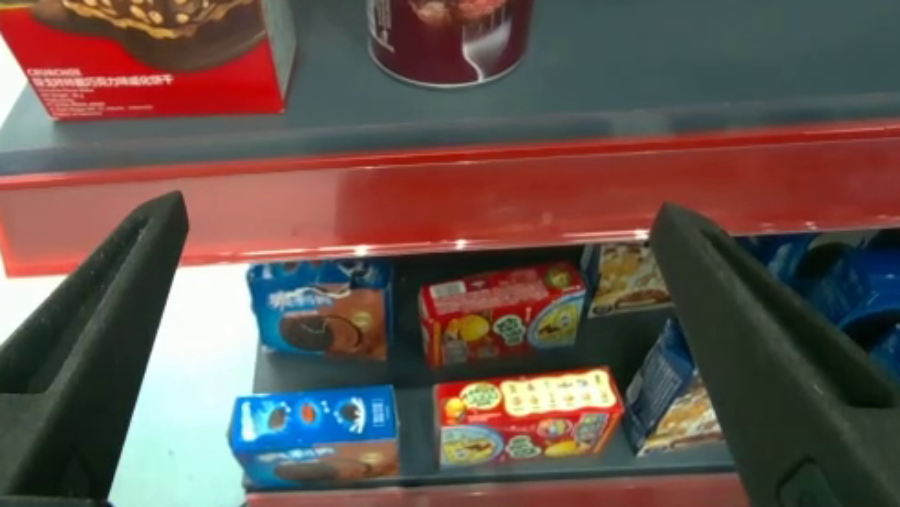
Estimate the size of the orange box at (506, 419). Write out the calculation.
Real size: about 14.4 cm
Opposite edges: (438, 426), (622, 408)
Apparent size = sqrt((622 - 438)^2 + (426 - 408)^2) = 185 px
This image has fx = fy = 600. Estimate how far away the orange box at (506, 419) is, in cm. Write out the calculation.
Depth = focal length * real size / apparent size = 600 * 14.4 / 185 = 46.7 cm
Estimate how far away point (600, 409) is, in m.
0.461
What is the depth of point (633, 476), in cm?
50.0
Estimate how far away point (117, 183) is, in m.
0.210
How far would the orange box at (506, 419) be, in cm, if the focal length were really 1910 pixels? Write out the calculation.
Depth = focal length * real size / apparent size = 1910 * 14.4 / 185 = 148.7 cm
